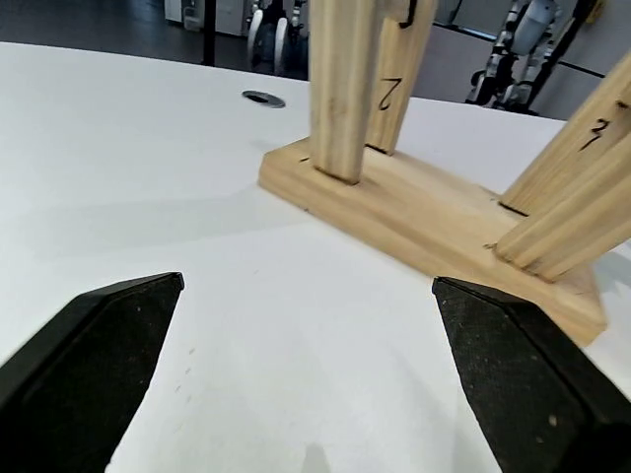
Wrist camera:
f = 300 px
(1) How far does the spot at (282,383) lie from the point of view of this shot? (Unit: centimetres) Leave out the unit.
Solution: 12.1
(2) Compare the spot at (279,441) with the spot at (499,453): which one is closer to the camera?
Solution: spot at (499,453)
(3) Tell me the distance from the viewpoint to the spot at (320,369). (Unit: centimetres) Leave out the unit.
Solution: 13.0
